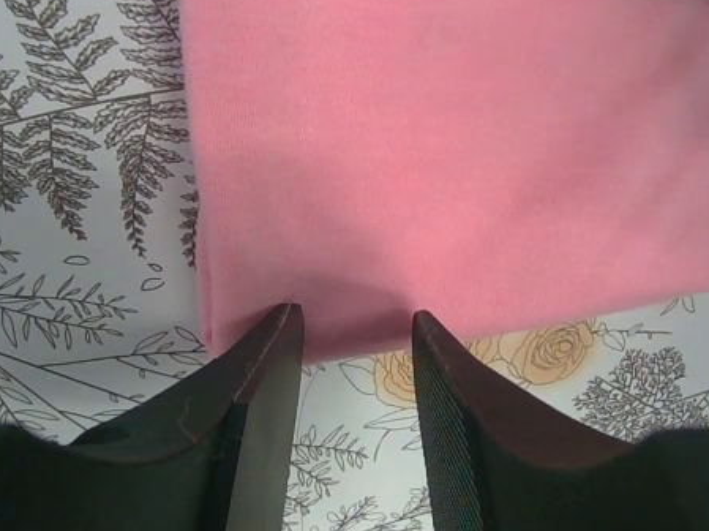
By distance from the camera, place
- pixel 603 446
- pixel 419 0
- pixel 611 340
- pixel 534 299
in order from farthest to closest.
pixel 611 340 > pixel 534 299 > pixel 419 0 > pixel 603 446

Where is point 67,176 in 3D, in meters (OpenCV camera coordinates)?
(-0.059, -0.018, 0.126)

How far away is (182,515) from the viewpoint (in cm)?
5.1

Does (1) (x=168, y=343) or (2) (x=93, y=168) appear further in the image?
(1) (x=168, y=343)

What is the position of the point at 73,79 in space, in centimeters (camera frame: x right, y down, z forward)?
(-5.4, -3.6, 11.8)

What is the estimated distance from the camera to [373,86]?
0.130m

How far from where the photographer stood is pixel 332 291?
150 mm

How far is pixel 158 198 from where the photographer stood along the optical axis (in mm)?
134

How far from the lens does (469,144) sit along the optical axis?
5.62 inches

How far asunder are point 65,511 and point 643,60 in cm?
15.2

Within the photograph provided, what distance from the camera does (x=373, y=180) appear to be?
14.0 cm

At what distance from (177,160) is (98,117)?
18 millimetres

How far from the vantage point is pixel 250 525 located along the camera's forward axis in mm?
81

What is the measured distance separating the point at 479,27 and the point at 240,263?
0.240ft

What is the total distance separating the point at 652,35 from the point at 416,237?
0.073 metres

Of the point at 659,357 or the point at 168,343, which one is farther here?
the point at 659,357

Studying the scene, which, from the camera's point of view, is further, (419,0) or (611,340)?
(611,340)

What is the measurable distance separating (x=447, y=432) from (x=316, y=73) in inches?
3.12

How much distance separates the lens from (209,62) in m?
0.120

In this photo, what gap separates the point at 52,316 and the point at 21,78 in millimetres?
52

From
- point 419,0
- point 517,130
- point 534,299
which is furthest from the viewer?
point 534,299

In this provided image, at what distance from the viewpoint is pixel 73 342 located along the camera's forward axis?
14.3 centimetres

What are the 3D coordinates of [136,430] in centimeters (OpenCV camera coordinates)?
(-2.6, 2.0, 7.5)
